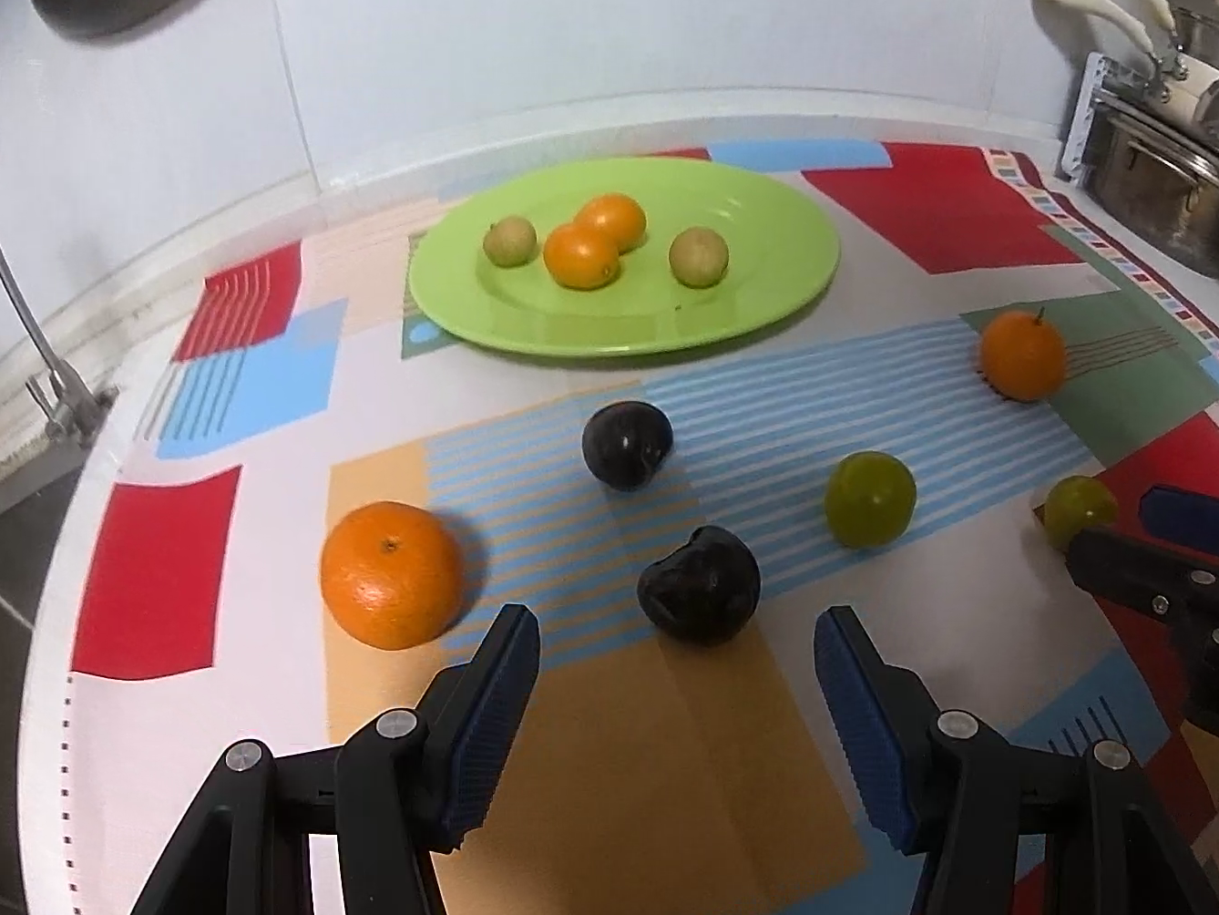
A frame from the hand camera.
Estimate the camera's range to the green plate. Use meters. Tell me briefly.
About 0.270 m.
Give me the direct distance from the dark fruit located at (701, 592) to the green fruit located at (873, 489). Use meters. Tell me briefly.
About 0.059 m.
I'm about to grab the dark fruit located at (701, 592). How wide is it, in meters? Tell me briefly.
0.030 m, roughly.
